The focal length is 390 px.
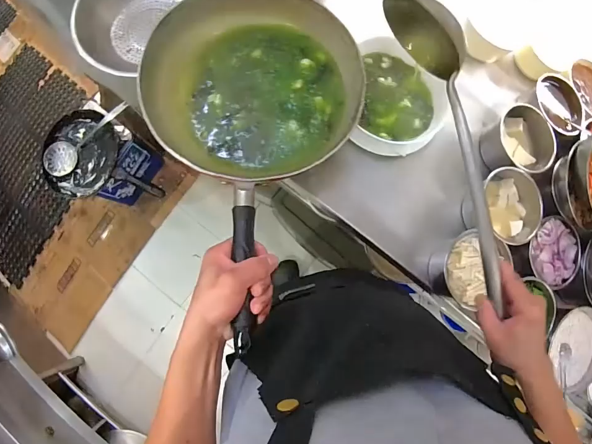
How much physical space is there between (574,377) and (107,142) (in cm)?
131.1

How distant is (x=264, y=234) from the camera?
1.423m

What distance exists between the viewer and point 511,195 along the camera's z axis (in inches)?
22.81

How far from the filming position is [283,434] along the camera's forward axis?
0.718 feet

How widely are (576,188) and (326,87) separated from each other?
0.435 m

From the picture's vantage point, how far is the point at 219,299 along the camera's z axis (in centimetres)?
36.2

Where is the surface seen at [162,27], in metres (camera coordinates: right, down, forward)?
(-0.171, -0.247, 0.423)

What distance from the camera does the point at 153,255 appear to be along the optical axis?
4.512ft

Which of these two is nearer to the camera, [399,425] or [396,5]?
[399,425]

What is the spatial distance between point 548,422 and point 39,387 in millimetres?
1167

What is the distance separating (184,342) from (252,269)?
0.101m

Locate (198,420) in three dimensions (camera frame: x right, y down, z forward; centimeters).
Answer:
(-10.2, 20.5, 35.0)

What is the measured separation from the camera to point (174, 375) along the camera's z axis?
0.357 m

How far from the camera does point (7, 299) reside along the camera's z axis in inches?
51.10

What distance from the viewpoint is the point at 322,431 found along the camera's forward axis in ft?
0.709

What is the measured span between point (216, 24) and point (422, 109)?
13.60 inches

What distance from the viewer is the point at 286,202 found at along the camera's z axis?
104.0 cm

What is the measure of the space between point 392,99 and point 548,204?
31.6 cm

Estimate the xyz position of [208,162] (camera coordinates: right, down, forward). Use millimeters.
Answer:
(-110, -75, 471)
